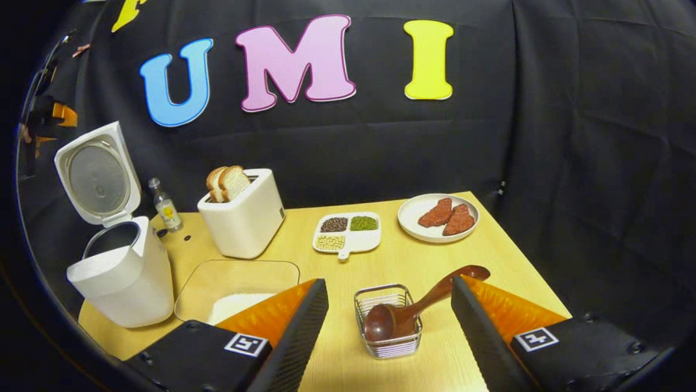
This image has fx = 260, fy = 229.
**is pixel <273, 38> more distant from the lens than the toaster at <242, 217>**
yes

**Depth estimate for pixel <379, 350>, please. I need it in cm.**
roughly 25.7 centimeters

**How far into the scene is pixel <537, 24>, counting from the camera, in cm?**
roughly 46.8 centimeters

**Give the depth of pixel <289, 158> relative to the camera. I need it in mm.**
roughly 765 millimeters

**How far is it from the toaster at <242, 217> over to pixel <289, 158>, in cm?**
roughly 32.3 centimeters

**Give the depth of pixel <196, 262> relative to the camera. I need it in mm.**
roughly 542 millimeters

